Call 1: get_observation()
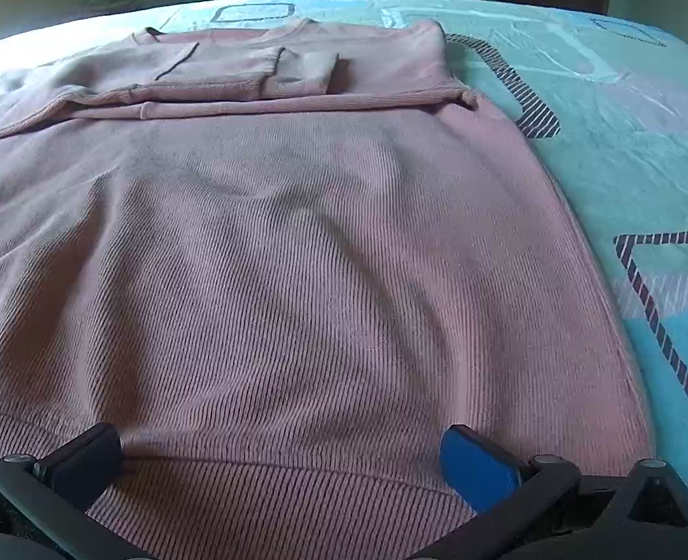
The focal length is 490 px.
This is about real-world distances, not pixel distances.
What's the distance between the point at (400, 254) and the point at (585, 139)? roughly 214 mm
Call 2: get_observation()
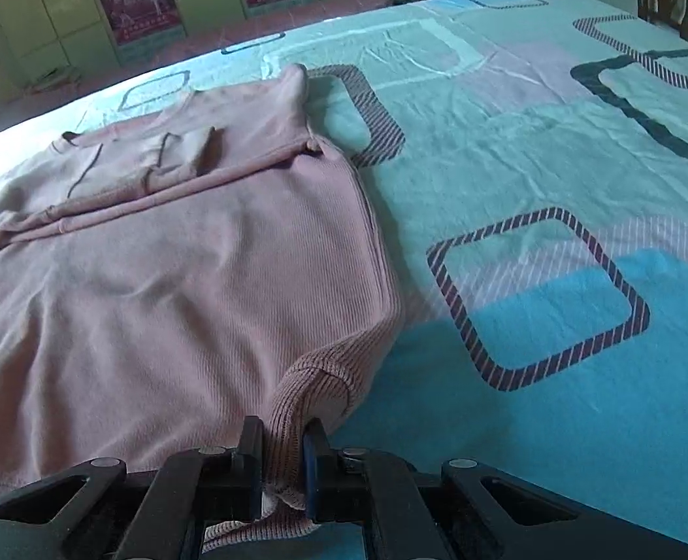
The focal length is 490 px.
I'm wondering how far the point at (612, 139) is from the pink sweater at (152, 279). roughly 373 mm
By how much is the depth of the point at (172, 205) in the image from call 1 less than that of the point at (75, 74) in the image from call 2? 2062 mm
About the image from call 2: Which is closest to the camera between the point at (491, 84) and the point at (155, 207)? the point at (155, 207)
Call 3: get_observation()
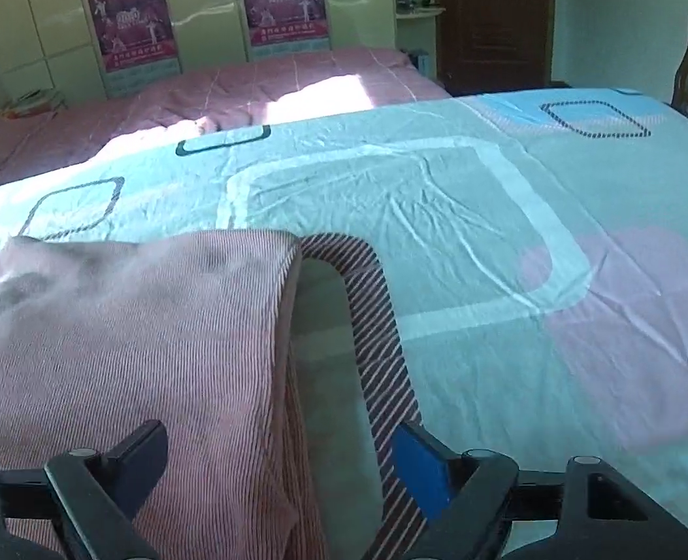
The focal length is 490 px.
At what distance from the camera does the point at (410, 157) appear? roughly 434 mm
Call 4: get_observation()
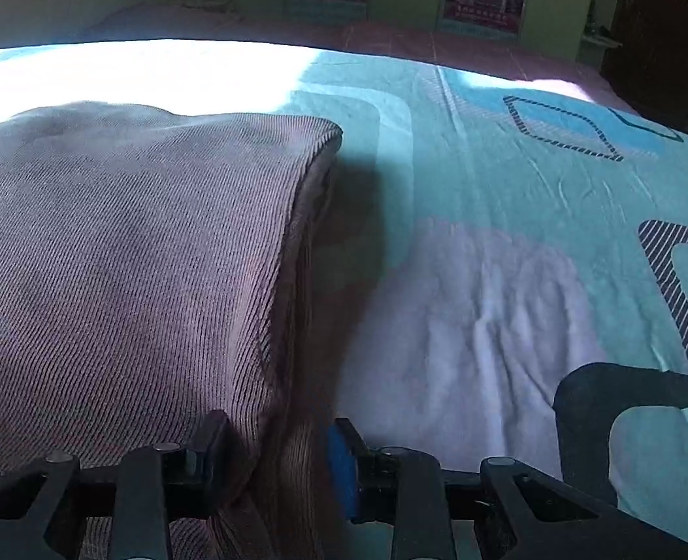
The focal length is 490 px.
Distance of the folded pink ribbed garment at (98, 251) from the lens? roughly 127 mm
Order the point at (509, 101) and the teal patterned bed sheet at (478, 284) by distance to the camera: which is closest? the teal patterned bed sheet at (478, 284)
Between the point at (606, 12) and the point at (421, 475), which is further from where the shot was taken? the point at (606, 12)
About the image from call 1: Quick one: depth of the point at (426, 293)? roughly 191 mm
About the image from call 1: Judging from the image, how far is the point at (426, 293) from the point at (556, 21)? roughly 634 mm
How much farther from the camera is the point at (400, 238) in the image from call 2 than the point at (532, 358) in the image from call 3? 53 mm
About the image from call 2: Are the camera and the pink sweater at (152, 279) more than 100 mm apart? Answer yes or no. yes
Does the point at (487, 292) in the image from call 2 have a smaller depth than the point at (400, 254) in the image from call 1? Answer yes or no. no
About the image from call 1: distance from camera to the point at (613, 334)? roughly 174 mm
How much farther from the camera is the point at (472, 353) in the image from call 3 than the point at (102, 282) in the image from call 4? 136 mm
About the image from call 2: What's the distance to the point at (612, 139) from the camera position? roughly 349 mm
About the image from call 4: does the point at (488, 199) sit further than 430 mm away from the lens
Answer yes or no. no
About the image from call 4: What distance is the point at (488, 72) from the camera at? roughly 1282 mm
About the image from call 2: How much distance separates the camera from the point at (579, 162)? roughly 332 mm
